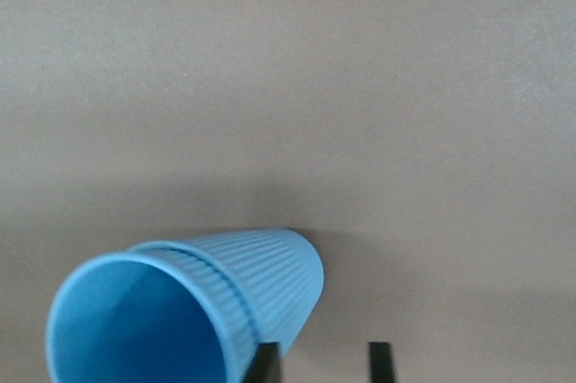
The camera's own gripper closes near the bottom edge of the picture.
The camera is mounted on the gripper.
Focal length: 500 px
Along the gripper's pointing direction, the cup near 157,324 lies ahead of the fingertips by 58 millimeters.
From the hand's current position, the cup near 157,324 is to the left.
